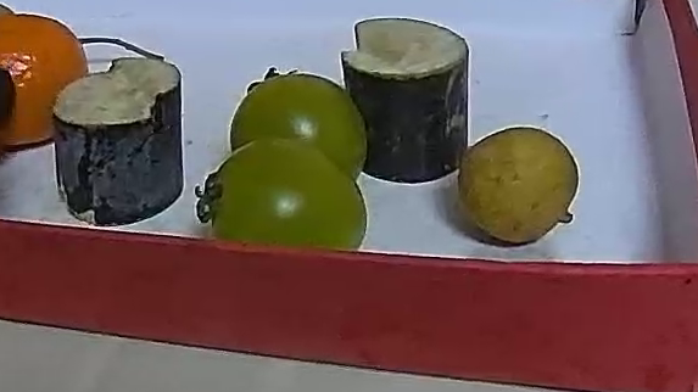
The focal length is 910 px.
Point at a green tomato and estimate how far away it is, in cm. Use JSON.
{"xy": [273, 190], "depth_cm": 19.7}
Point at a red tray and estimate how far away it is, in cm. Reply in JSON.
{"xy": [543, 317], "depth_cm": 16.7}
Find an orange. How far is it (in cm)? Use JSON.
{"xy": [43, 59], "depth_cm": 26.1}
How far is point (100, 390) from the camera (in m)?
0.193
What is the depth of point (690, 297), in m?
0.157
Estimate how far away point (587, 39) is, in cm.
31.2
